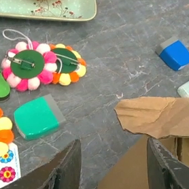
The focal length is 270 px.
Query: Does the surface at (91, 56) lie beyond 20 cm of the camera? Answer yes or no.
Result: Yes
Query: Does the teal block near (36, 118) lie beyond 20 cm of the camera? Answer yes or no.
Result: Yes
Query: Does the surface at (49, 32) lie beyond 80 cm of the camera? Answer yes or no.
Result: No
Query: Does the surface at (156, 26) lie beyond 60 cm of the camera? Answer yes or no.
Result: No
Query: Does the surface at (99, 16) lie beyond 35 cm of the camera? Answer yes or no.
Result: Yes
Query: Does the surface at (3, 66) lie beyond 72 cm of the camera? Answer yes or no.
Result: No
